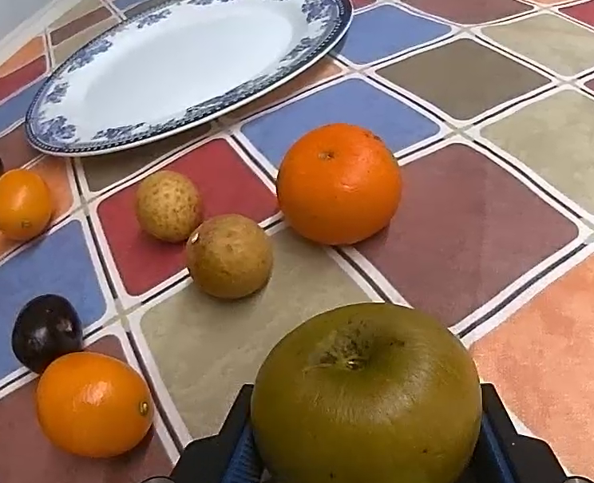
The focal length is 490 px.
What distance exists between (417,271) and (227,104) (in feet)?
0.396

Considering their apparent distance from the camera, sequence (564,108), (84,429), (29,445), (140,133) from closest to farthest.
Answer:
(84,429) → (29,445) → (564,108) → (140,133)

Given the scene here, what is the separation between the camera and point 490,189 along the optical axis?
0.171 m

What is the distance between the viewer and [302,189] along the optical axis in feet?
0.492

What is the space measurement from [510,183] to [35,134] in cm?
25.3

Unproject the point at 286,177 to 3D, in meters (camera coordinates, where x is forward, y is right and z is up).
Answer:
(0.156, -0.004, 0.020)

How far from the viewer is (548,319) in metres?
0.131

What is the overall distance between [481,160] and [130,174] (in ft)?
0.518

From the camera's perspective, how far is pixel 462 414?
3.31 inches

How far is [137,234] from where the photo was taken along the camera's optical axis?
7.67 inches

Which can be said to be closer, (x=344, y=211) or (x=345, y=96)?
(x=344, y=211)

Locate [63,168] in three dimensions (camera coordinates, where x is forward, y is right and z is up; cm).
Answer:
(24.6, -12.8, 4.0)

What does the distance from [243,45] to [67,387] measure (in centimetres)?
23.6

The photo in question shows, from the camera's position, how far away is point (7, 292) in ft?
0.629

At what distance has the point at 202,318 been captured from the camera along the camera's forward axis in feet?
0.522

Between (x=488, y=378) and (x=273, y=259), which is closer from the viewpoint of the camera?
(x=488, y=378)

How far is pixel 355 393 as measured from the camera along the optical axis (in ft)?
0.278

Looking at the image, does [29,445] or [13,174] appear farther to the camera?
[13,174]

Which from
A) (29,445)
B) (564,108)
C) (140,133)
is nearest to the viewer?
(29,445)

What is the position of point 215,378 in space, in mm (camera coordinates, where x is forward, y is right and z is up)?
(143, -25, -41)

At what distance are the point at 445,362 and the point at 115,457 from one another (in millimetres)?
103

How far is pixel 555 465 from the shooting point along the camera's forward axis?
0.238 feet

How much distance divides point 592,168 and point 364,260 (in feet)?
0.331
